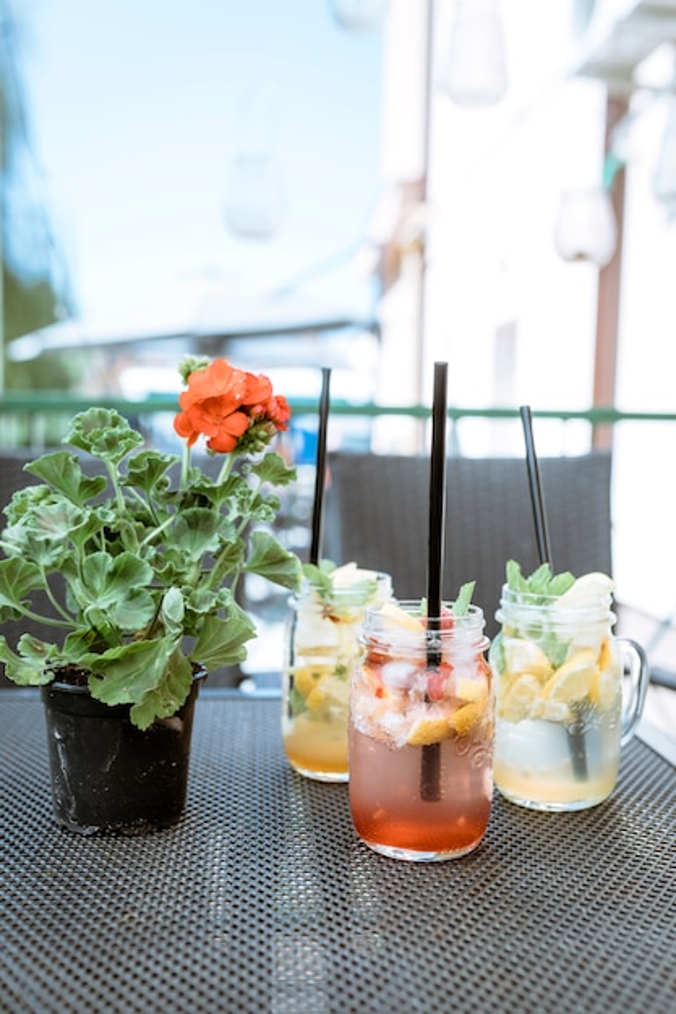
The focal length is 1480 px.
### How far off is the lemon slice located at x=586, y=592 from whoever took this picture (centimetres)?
I'd estimate 85.7cm.

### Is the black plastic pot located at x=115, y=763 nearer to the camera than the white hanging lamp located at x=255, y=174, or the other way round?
Looks like the black plastic pot.

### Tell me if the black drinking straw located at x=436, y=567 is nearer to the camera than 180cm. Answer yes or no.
Yes.

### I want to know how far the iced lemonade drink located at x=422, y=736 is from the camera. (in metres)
Maybe 0.778m.

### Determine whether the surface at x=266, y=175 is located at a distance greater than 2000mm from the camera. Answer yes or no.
Yes.

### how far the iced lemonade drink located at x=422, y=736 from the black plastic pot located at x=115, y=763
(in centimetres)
Straight line: 16.8cm.

